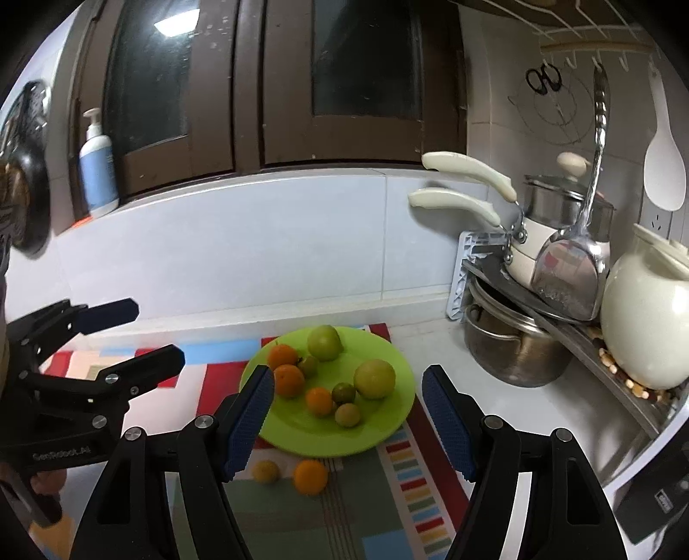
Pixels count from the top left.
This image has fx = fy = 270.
Question: What depth does the camera see the spot at pixel column 341, row 465 at?
Answer: 23.6 cm

Question: Estimate the true distance between the spot at pixel column 259, row 126 and the spot at pixel column 403, row 384.
Answer: 42.4 cm

Question: checking depth order, the spot at pixel column 403, row 384 or the spot at pixel column 367, row 250 nearer the camera?
Answer: the spot at pixel column 403, row 384

